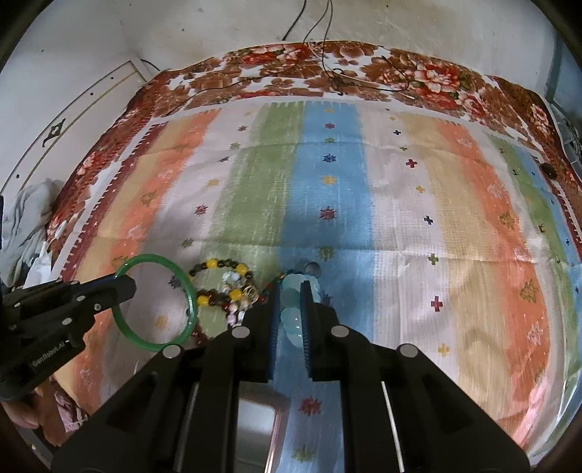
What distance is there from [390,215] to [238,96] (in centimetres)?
53.3

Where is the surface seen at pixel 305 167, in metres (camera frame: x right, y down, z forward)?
(0.024, -0.110, 0.348)

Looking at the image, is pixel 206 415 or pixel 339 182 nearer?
pixel 206 415

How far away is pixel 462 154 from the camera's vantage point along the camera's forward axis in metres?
0.342

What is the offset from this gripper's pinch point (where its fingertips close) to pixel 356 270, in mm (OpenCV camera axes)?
(75, 4, 120)

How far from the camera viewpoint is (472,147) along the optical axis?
0.356 meters

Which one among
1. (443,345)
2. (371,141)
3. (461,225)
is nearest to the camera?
(443,345)

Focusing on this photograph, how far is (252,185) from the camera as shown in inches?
13.40

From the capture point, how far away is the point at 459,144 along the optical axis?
0.360 m

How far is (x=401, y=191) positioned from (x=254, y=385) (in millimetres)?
318

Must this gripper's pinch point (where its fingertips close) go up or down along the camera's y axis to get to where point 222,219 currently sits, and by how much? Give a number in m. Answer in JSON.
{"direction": "up", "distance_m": 0.060}

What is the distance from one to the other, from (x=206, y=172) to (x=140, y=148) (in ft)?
1.005

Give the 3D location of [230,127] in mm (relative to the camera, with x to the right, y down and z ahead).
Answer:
(-135, -241, 447)

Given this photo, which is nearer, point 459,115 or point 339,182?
point 339,182

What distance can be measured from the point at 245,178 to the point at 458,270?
346 mm

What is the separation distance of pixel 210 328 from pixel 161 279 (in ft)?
0.340

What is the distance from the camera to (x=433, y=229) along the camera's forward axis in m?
0.261

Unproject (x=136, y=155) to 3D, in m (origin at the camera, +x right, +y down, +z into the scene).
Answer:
(-0.415, -0.215, 0.465)

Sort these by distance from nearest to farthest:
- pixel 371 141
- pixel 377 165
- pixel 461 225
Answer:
1. pixel 461 225
2. pixel 377 165
3. pixel 371 141

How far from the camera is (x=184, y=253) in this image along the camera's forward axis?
0.286m

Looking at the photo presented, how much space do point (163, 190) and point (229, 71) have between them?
0.607 m

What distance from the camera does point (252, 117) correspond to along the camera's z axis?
1.507 ft

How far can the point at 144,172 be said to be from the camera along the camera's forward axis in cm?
40.9

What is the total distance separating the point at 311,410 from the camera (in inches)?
6.70

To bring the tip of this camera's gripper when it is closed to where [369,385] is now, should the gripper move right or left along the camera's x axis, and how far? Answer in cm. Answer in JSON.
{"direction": "right", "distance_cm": 2.1}

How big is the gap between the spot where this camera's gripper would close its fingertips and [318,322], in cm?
4.7

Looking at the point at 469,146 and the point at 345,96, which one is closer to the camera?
the point at 469,146
